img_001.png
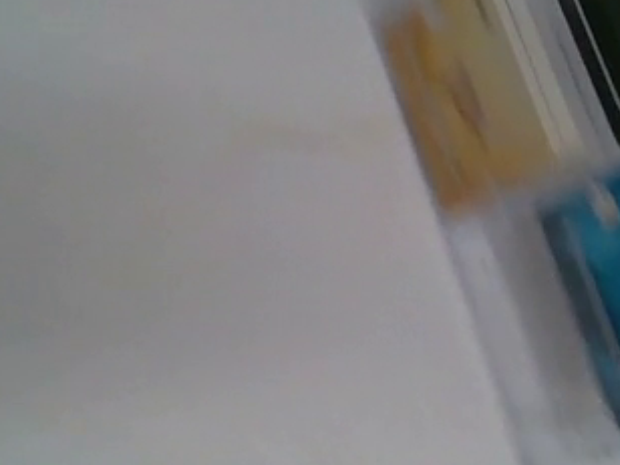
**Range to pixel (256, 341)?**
approximately 26.6 centimetres

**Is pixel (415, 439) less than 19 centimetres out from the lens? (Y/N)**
N

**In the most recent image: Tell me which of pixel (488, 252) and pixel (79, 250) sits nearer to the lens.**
pixel (79, 250)

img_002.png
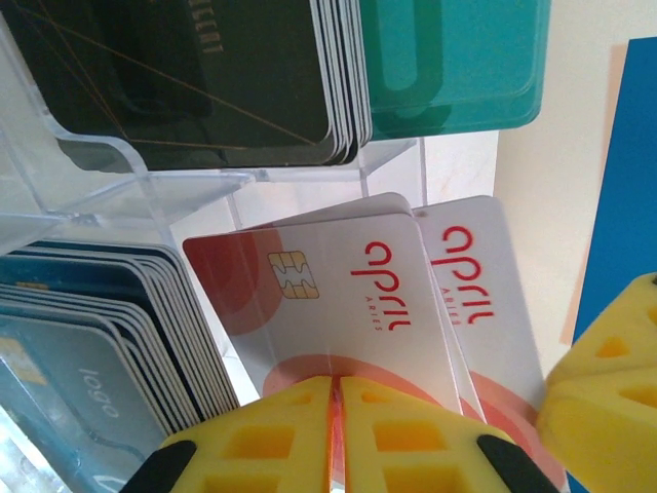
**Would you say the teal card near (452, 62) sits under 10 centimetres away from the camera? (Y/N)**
Y

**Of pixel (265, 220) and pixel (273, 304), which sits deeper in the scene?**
pixel (265, 220)

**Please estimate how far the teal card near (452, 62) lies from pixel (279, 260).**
approximately 4.6 centimetres

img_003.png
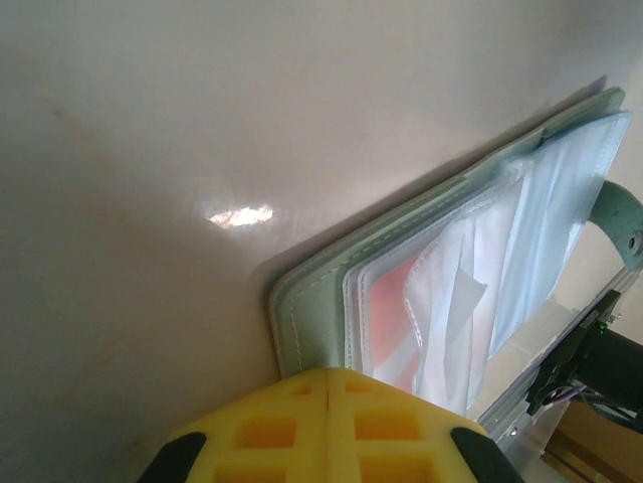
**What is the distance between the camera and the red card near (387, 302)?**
approximately 9.5 centimetres

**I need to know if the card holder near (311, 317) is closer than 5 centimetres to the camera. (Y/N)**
N

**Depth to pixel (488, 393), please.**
approximately 24.5 centimetres

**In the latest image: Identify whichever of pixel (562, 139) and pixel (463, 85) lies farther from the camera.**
pixel (562, 139)

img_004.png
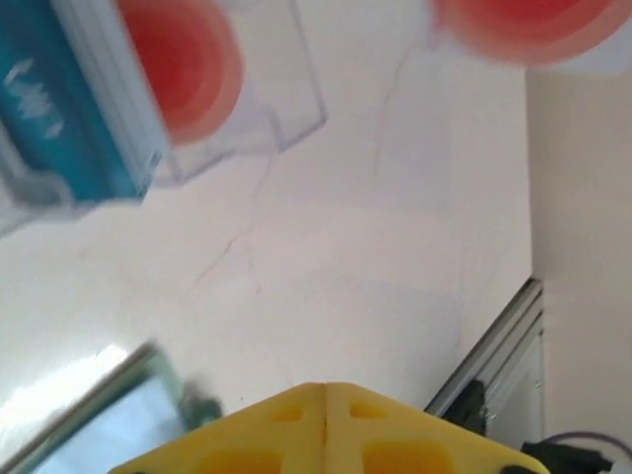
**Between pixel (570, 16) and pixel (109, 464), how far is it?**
approximately 24.2 centimetres

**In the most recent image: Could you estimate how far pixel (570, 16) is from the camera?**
approximately 13.5 centimetres

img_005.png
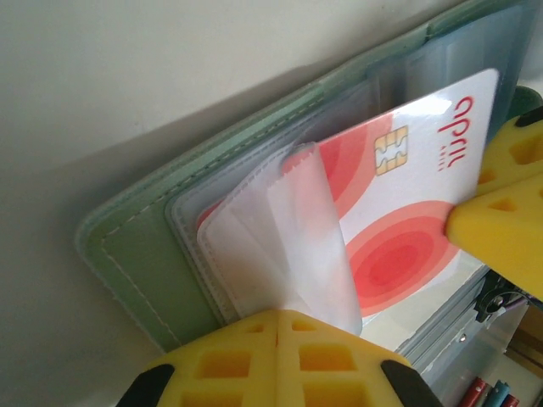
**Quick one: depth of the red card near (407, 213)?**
approximately 9.7 centimetres

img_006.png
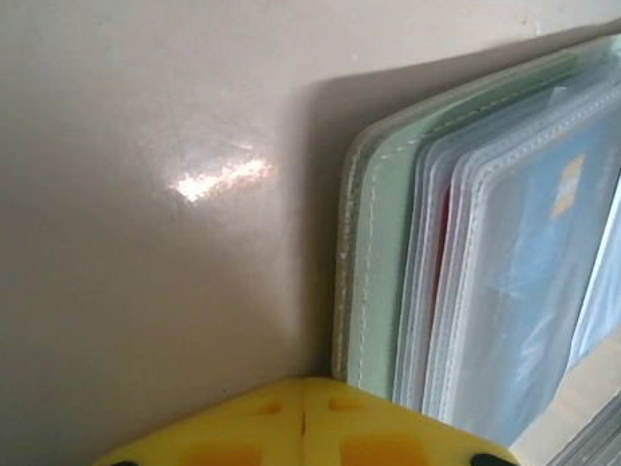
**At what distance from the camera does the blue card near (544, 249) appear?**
approximately 9.9 centimetres

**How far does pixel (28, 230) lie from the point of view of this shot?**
approximately 5.1 centimetres

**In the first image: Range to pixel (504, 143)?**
approximately 29.2 centimetres

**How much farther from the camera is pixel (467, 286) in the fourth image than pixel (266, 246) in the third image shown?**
46.6 centimetres

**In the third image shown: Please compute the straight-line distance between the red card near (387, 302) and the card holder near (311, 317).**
approximately 2.3 centimetres

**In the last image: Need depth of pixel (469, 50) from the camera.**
approximately 8.1 centimetres

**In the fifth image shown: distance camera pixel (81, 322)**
approximately 6.7 centimetres

